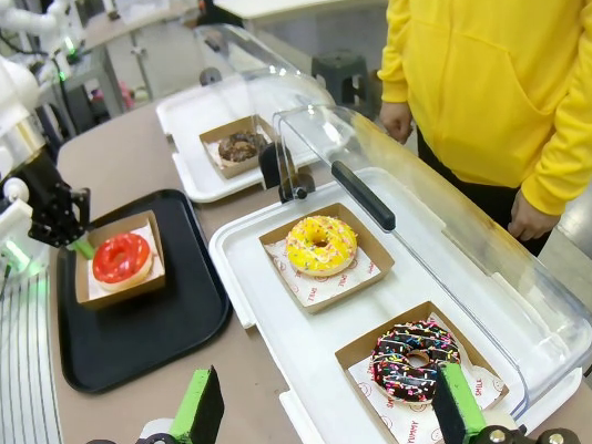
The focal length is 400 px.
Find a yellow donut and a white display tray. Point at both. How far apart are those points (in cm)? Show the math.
Yellow donut: pixel (322, 243), depth ≈ 53.1 cm
White display tray: pixel (304, 340), depth ≈ 46.1 cm
Difference across the image ≈ 11.6 cm
Depth difference = 53.1 − 46.1 = 7.0 cm
Total distance = √(difference across the image² + depth difference²) = √(11.6² + 7.0²) = 13.5 cm
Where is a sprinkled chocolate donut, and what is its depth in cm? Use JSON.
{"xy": [408, 383], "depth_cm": 38.2}
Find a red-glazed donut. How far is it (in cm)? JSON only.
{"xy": [122, 257], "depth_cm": 49.1}
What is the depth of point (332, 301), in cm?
48.2
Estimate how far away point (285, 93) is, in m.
0.54
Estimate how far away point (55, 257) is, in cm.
58.0
